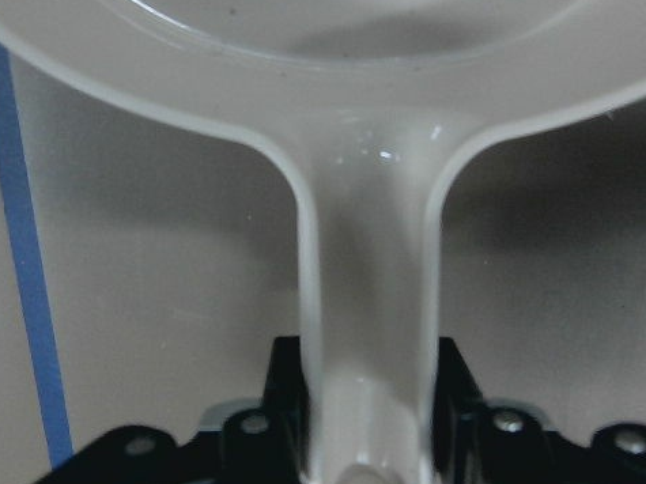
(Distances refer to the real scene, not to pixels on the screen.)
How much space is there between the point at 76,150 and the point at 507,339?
0.157 metres

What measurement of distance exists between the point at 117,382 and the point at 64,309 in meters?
0.033

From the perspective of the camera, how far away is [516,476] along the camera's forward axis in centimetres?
9.6

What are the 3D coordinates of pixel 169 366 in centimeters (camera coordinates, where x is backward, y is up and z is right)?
(-22.7, -4.5, -5.6)

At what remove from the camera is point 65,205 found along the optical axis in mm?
212

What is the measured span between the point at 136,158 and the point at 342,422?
4.28 inches

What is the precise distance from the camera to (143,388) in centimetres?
23.1

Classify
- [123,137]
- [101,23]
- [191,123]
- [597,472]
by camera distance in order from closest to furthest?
[597,472], [191,123], [101,23], [123,137]

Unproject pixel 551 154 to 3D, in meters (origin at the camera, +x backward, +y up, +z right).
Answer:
(-0.201, 0.028, 0.072)

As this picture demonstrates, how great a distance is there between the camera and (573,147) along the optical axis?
20.0 centimetres

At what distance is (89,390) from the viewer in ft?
0.761

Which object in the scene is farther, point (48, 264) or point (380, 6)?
point (48, 264)

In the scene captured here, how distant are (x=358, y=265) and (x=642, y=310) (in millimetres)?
106

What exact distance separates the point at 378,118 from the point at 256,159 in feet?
0.176

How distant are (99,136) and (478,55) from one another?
0.403 feet

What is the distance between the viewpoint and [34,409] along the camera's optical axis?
9.26 inches

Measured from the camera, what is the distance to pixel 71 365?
229 millimetres

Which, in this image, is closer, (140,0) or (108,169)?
(140,0)

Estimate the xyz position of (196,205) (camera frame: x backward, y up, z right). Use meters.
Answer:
(-0.211, 0.012, -0.043)

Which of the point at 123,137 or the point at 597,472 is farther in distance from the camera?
the point at 123,137

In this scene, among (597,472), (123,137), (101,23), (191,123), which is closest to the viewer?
(597,472)

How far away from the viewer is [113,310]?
222 mm

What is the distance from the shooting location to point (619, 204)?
204mm
